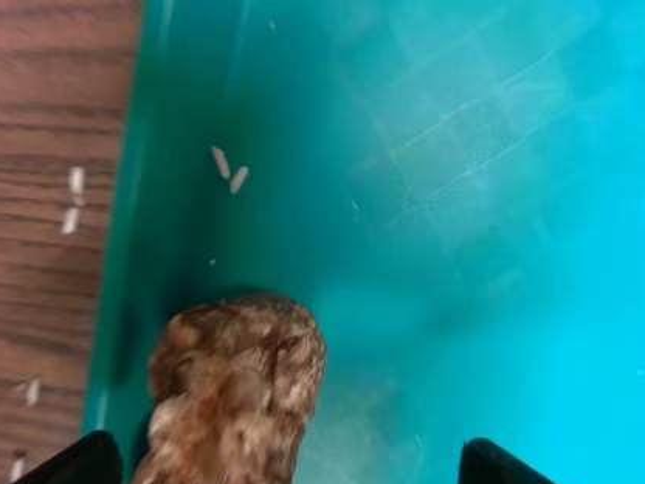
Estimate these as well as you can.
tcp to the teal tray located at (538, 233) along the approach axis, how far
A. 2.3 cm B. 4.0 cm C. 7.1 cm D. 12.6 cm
B. 4.0 cm
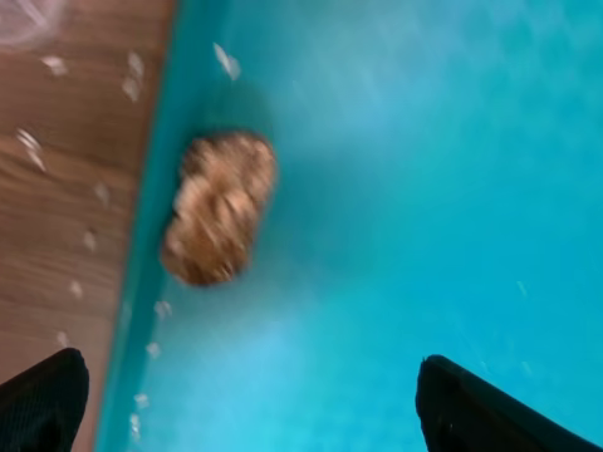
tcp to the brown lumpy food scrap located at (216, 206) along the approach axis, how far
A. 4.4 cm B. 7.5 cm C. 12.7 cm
B. 7.5 cm
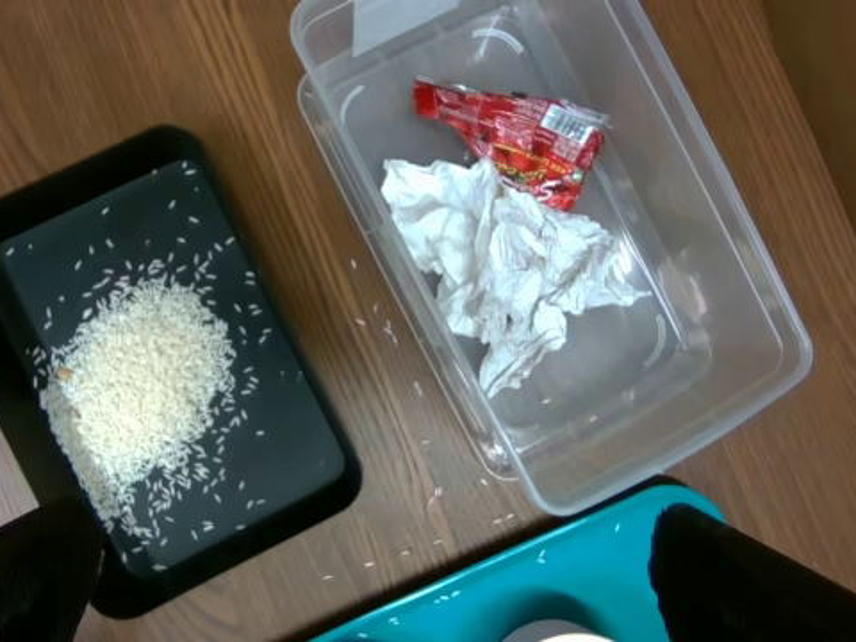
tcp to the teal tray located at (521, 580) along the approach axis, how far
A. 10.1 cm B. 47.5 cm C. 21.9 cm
C. 21.9 cm
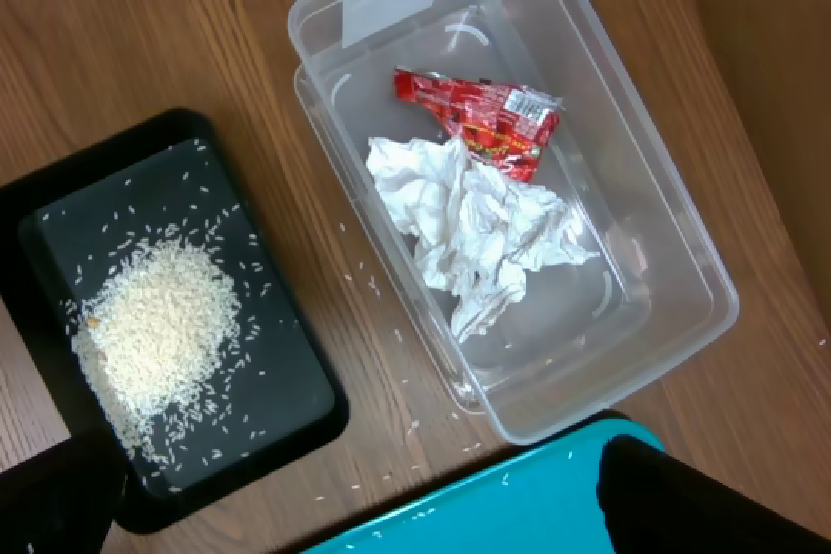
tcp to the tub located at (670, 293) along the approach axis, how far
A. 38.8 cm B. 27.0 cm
B. 27.0 cm
